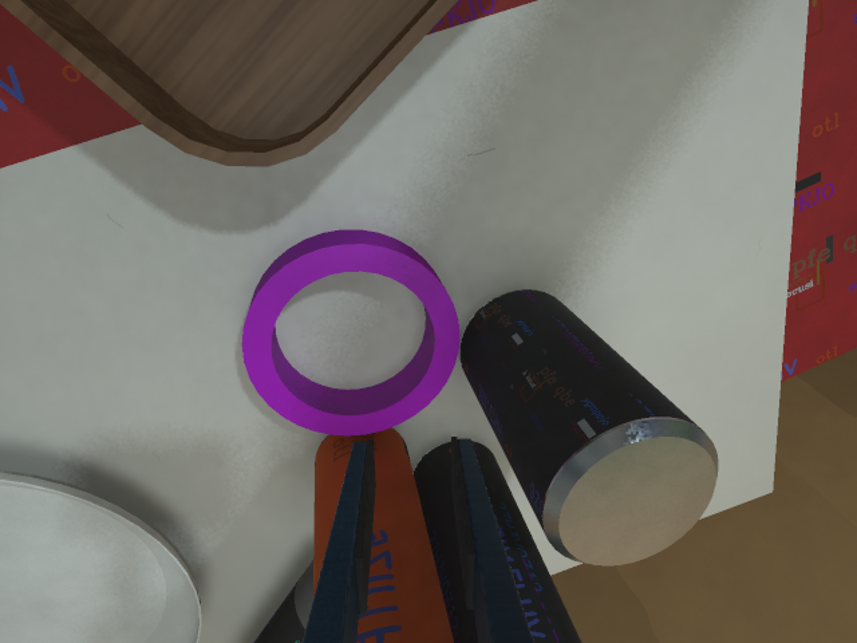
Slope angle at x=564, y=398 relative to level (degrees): 90
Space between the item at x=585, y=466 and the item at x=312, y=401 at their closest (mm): 7
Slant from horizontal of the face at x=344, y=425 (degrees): 0
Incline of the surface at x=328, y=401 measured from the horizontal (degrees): 90
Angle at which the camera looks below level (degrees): 62
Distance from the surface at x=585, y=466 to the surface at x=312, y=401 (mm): 140
